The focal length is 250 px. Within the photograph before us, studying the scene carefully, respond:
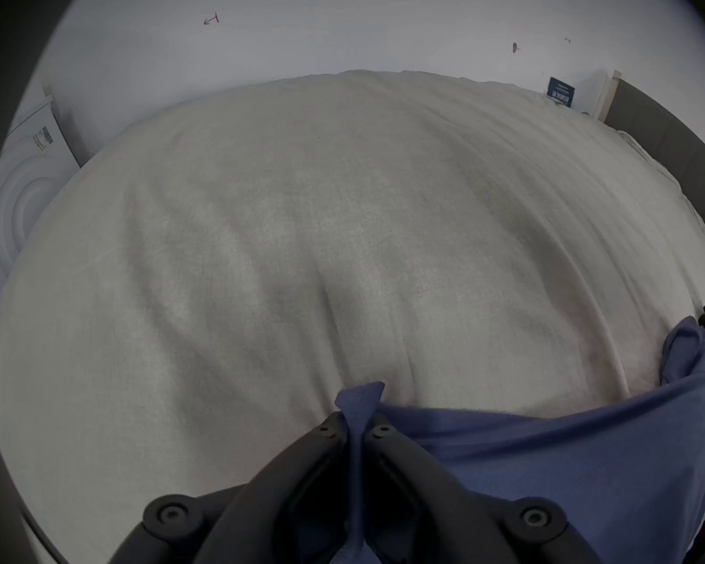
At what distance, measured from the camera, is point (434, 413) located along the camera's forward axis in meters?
0.088

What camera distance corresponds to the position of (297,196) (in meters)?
0.158

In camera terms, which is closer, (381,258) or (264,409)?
(264,409)

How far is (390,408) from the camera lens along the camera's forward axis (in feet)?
0.299

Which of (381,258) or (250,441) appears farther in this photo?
(381,258)

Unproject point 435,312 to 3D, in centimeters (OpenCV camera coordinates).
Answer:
(3.8, 1.4, 11.0)

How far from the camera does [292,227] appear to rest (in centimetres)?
14.1

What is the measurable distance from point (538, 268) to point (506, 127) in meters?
0.277

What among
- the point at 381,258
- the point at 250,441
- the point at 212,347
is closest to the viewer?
the point at 250,441

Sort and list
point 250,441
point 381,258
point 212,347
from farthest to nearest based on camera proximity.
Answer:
point 381,258 > point 212,347 > point 250,441

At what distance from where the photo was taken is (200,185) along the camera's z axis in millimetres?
178

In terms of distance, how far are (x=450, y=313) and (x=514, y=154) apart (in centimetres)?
22.8

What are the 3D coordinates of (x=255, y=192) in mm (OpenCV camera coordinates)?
(-68, -64, 164)

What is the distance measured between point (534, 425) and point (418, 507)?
7.5 centimetres

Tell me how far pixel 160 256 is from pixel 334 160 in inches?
5.71

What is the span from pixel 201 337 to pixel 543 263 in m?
0.196

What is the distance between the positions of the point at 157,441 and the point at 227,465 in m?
0.039

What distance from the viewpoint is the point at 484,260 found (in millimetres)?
127

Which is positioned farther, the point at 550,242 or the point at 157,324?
the point at 550,242

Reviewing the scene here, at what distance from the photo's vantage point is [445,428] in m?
0.087

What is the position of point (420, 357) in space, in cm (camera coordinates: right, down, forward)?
(2.8, 3.1, 9.8)

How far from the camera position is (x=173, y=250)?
0.447 ft

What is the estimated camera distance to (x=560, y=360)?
0.093 metres
